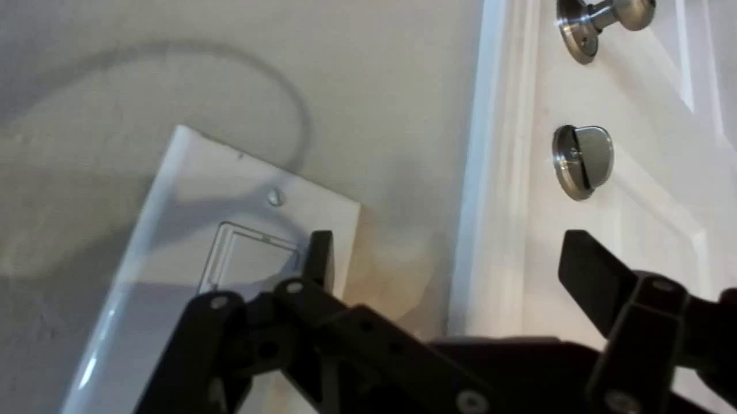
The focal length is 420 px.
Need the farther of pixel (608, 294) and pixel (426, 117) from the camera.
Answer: Pixel (426, 117) is further away.
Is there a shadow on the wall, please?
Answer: Yes, a curved shadow falls across the wall.
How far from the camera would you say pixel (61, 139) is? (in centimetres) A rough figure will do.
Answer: Maybe 13 centimetres.
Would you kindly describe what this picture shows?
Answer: A black gripper is in front of a light-coloured wall with a white switch plate, next to a white door with metal hardware.
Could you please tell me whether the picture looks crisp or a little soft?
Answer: The picture looks a little soft and grainy.
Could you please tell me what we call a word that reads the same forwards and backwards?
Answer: A palindrome
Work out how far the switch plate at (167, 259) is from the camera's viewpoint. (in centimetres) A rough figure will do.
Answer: 13 centimetres.
